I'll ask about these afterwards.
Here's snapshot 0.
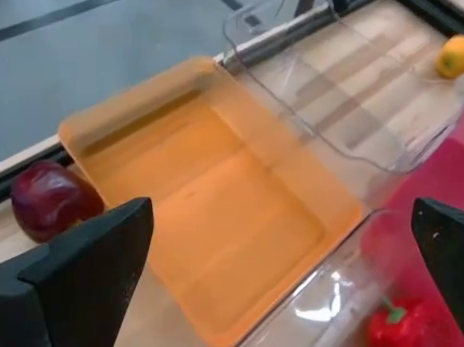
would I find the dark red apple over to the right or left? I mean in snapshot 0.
Left.
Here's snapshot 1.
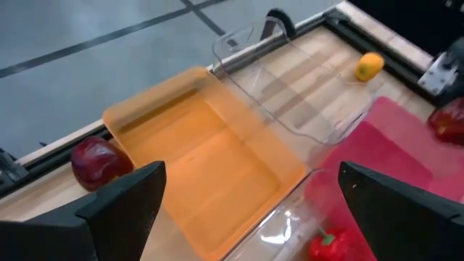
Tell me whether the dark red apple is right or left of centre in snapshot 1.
Left.
